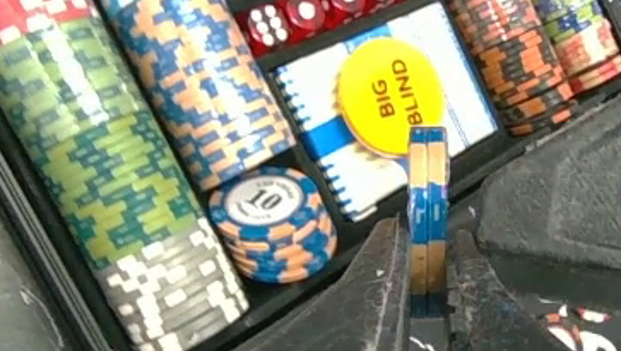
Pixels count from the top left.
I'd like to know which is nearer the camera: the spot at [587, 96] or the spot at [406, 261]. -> Closer: the spot at [406, 261]
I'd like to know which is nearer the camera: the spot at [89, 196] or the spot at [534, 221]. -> Closer: the spot at [534, 221]
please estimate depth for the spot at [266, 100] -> Its depth is about 26.9 centimetres.
